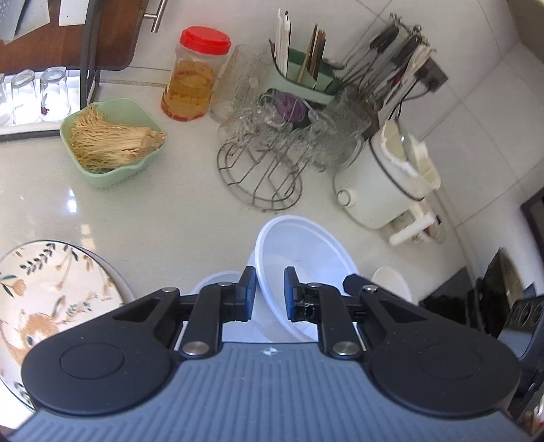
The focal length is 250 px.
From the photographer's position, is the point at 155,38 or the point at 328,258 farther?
the point at 155,38

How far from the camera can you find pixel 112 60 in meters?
0.30

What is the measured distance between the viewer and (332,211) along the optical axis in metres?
0.50

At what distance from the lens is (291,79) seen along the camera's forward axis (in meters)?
0.47

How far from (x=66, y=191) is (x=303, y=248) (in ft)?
1.05

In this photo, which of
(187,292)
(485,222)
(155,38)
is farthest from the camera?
(485,222)

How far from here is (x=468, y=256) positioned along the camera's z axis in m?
0.78

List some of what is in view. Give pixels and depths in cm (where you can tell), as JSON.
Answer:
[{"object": "wire glass rack", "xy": [261, 169]}, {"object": "chopstick holder", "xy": [301, 74], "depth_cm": 46.8}, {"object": "stove", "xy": [503, 299]}, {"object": "red-lidded jar", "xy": [193, 74], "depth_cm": 38.0}, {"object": "translucent white plastic bowl", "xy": [299, 248], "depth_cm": 21.6}, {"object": "floral plate", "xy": [44, 289]}]

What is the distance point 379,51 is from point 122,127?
0.55 m

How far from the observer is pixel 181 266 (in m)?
0.30

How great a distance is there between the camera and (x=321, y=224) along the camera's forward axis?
0.47 metres

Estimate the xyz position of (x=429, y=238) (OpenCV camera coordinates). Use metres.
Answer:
(0.372, 0.059, 0.518)

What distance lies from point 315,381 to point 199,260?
293mm

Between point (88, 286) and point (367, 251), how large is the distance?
0.48m

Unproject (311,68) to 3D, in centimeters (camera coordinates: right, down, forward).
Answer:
(8.0, -29.0, 45.1)

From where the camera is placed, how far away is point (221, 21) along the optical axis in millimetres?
372

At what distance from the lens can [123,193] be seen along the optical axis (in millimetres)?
313

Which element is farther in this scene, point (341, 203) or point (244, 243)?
point (341, 203)
